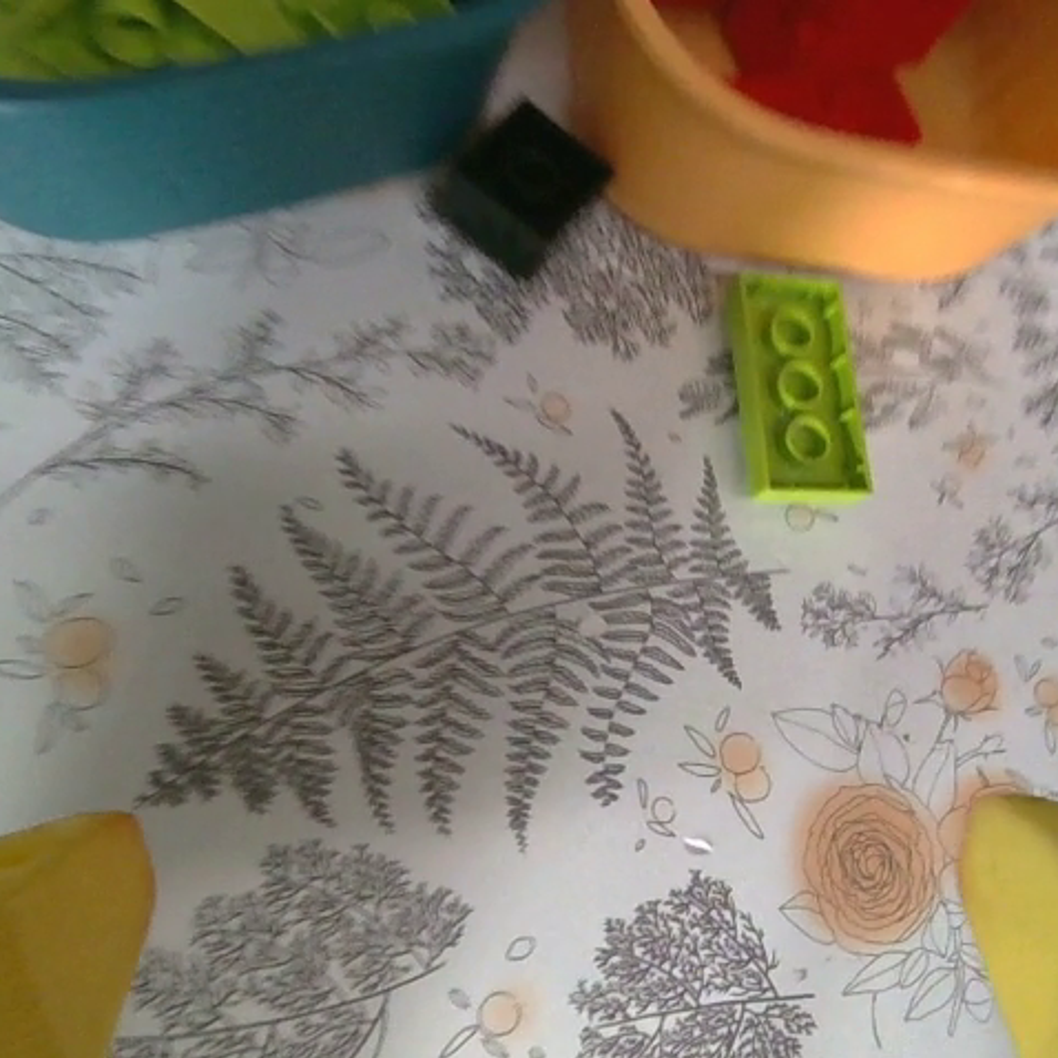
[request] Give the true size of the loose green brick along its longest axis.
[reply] Approx. 6.5 cm
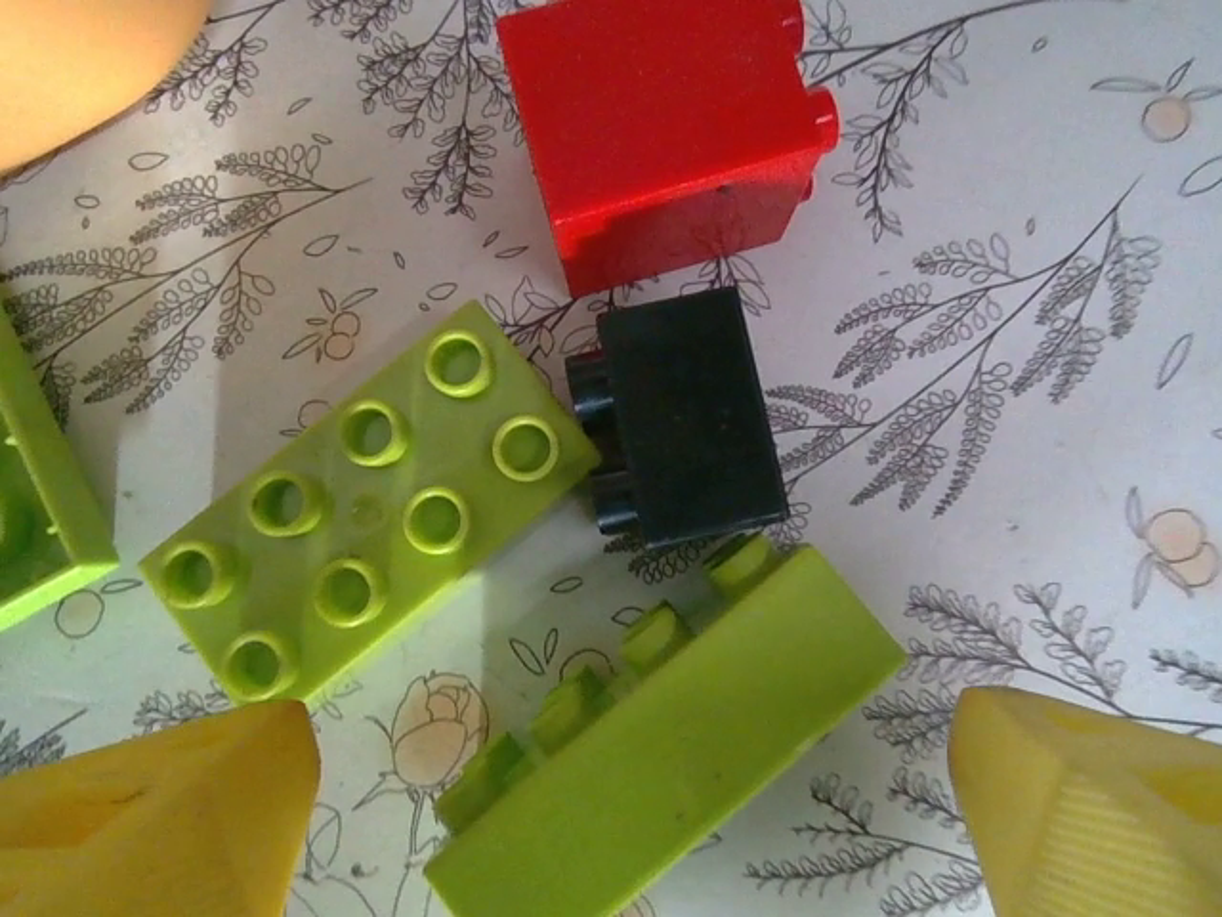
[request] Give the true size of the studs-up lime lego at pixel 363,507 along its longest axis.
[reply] Approx. 6.2 cm
